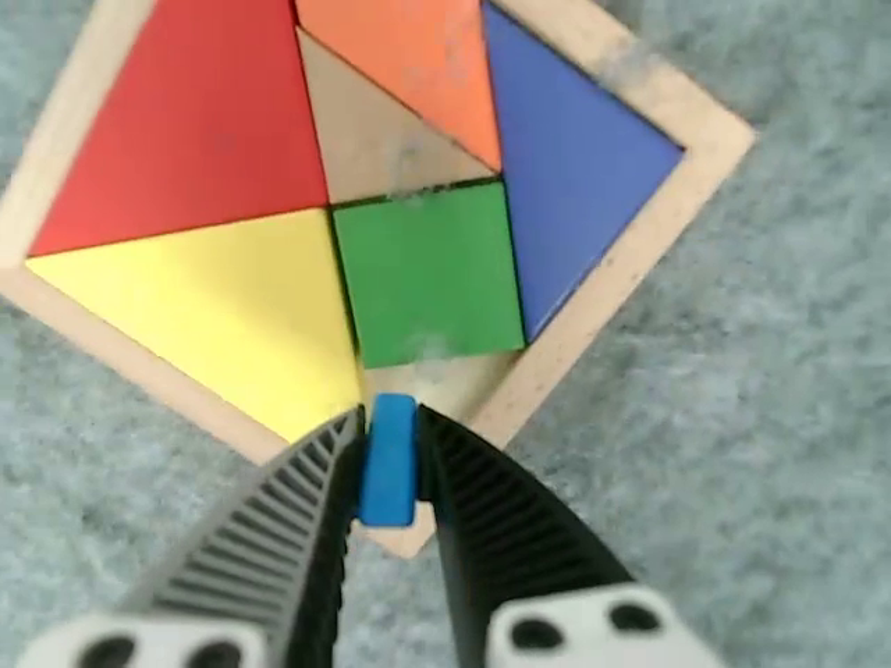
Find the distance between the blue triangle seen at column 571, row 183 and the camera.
5.0 in.

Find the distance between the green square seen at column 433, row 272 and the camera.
5.3 in.

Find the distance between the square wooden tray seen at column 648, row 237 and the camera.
5.1 in.

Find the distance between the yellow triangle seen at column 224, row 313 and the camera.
5.5 in.

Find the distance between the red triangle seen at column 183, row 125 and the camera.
5.1 in.

